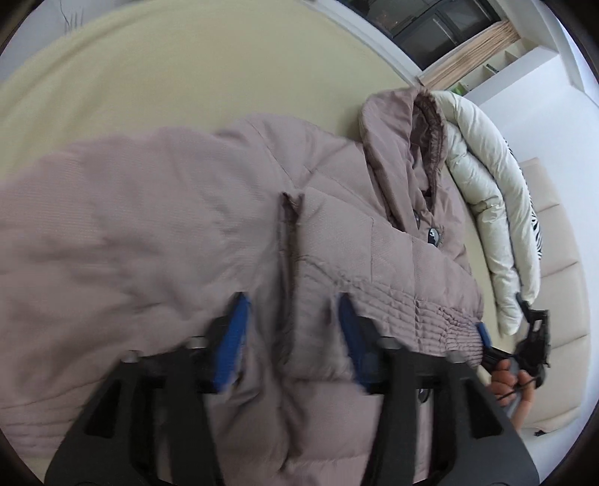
(1) quick q: pixel 452,96 under 34 cm from the cam?
Solution: Nope
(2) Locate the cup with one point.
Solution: I can't see the cup here.
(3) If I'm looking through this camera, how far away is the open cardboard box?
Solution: There isn't an open cardboard box in this view.
